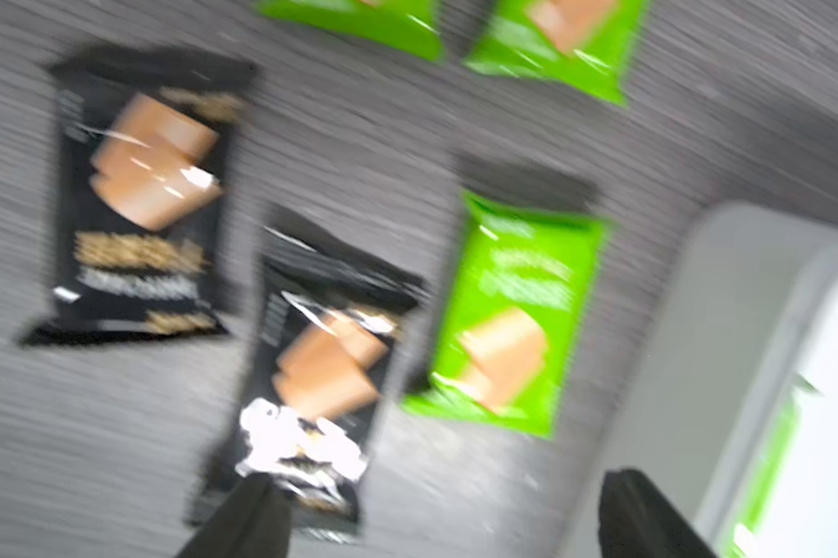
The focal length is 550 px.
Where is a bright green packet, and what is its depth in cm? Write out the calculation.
Location: (530, 255)
Endpoints: (477, 421), (535, 210)
Span in pixels = √((535 - 477)² + (421 - 210)²) = 219 px
True span ≈ 6.9 cm
Depth = focal length · true span / span in pixels = 550 · 6.9 / 219 = 17.3 cm
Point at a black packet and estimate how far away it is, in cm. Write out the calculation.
Location: (148, 104)
Endpoints: (125, 341), (153, 48)
Span in pixels = √((153 - 125)² + (341 - 48)²) = 294 px
True span ≈ 7.8 cm
Depth = focal length · true span / span in pixels = 550 · 7.8 / 294 = 14.6 cm
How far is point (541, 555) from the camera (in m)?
0.211
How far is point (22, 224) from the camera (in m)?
0.156
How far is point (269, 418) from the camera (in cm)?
17.2
